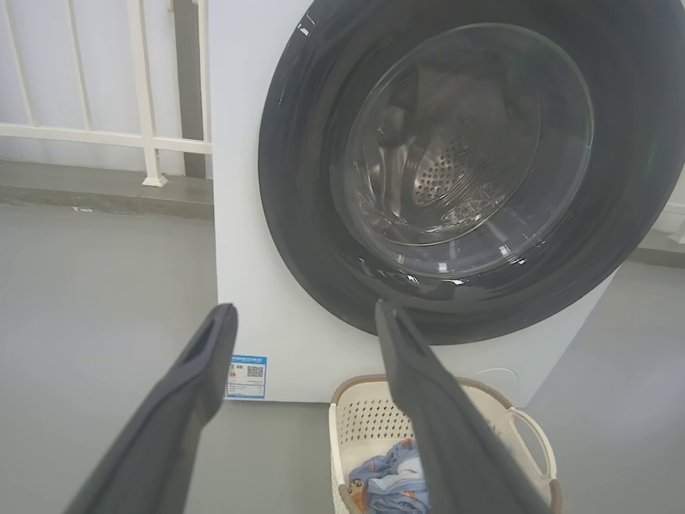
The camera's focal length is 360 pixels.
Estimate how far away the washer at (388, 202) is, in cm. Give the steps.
Actual size ~ 52.5 cm
Endpoints: (215, 202), (664, 202)
Size in the image = 664 - 215 = 449 px
Depth = focal length * actual size / size in the image = 360 * 52.5 / 449 = 42.1 cm
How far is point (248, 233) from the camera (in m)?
0.442
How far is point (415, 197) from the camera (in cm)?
49.1
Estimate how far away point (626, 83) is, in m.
0.352
